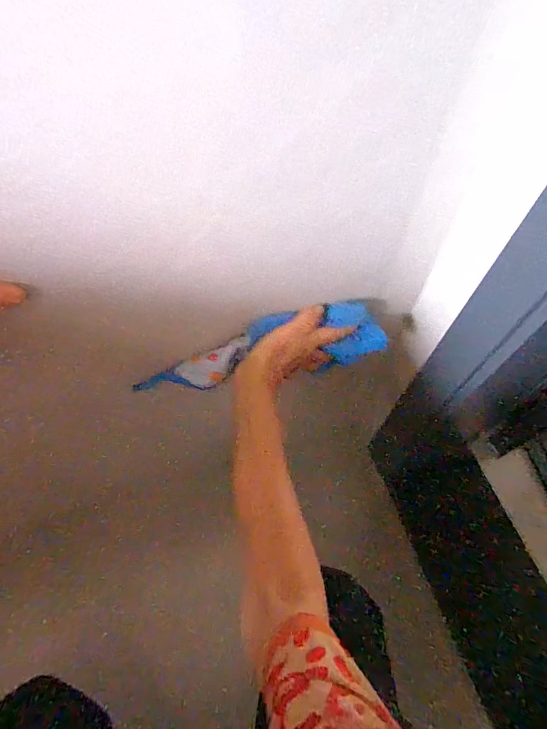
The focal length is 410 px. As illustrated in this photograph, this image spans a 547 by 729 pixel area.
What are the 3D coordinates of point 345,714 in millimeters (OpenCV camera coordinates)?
(40, 196, 240)

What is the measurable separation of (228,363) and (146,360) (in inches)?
3.27

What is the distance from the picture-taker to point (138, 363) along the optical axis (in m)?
0.400

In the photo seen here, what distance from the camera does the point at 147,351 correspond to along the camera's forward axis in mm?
407

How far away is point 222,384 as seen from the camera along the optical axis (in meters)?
0.430

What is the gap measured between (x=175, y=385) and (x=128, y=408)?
52 mm

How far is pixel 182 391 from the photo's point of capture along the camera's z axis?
41.8cm

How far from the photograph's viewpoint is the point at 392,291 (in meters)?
0.502

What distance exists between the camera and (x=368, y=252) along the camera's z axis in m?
0.475

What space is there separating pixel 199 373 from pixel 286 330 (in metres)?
0.102

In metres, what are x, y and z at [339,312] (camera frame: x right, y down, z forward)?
(0.071, -0.056, 0.442)

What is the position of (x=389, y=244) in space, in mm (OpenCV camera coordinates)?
(134, -139, 472)

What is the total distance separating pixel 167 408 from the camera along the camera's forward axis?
0.406 meters

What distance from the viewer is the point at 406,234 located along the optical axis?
1.522 ft

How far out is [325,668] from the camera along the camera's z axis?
0.269 metres
